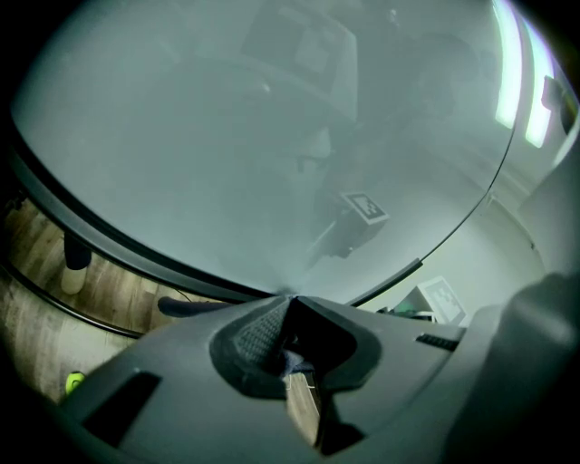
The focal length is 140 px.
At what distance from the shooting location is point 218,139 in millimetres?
70
